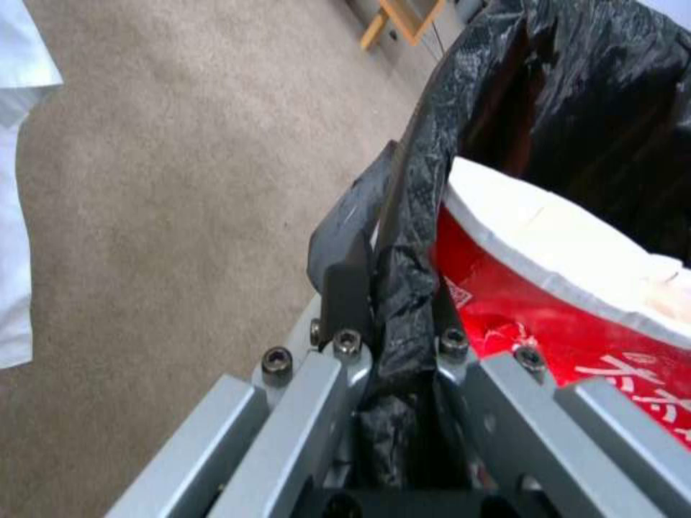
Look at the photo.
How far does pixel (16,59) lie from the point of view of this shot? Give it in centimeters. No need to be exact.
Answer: 19 cm
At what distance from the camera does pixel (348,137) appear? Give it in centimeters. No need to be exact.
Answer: 102 cm
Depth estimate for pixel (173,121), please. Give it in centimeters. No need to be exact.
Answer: 64 cm
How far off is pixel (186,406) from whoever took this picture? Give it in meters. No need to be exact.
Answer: 0.47 m
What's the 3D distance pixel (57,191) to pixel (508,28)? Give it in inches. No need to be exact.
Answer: 22 in
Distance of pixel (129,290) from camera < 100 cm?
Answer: yes
